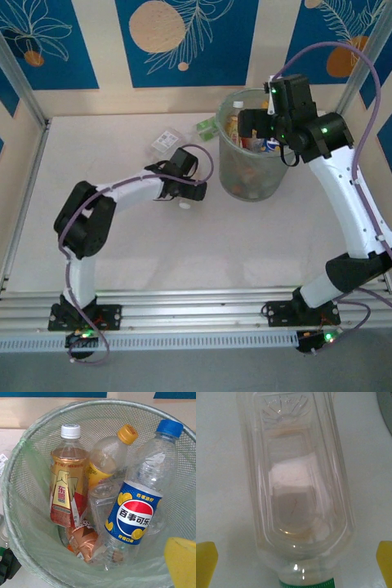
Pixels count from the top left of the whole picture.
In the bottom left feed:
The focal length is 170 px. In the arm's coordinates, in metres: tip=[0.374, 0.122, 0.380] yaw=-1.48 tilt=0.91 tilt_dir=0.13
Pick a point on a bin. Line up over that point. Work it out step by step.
Bin: at (14, 491)
Going straight down, the gripper lands at: (85, 558)
Error right in the image ≈ -0.087 m
Error up in the image ≈ 0.073 m
Image right, in the arm's axes = (cos(yaw), sin(yaw)) = (cos(-1.48), sin(-1.48)) = (0.091, -0.996)
Image up, in the arm's axes = (-sin(yaw), cos(yaw)) = (0.996, 0.091)
Move = error right · image right + error up · image up = -0.087 · (0.091, -0.996) + 0.073 · (0.996, 0.091) = (0.065, 0.093) m
Goal = tip + move = (0.374, 0.122) + (0.065, 0.093) = (0.439, 0.215) m
Length of the move = √(0.065² + 0.093²) = 0.113 m
Lined up already (within 0.02 m)? 0.113 ≥ 0.02, so no
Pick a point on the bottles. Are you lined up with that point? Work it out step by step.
Bottles: at (134, 513)
Going straight down, the gripper lands at: (85, 558)
Error right in the image ≈ 0.067 m
Error up in the image ≈ 0.051 m
Image right, in the arm's axes = (cos(yaw), sin(yaw)) = (cos(-1.48), sin(-1.48)) = (0.091, -0.996)
Image up, in the arm's axes = (-sin(yaw), cos(yaw)) = (0.996, 0.091)
Move = error right · image right + error up · image up = 0.067 · (0.091, -0.996) + 0.051 · (0.996, 0.091) = (0.057, -0.062) m
Goal = tip + move = (0.374, 0.122) + (0.057, -0.062) = (0.431, 0.060) m
Length of the move = √(0.057² + (-0.062)²) = 0.084 m
Lined up (within 0.02 m)? 0.084 ≥ 0.02, so no
